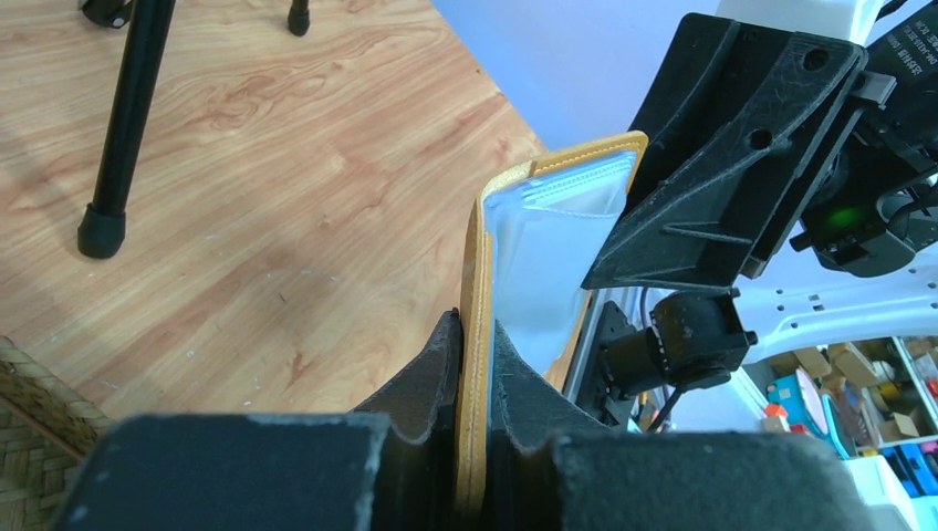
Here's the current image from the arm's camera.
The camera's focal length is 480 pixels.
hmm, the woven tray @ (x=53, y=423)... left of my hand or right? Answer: left
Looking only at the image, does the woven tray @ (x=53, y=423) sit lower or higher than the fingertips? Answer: lower
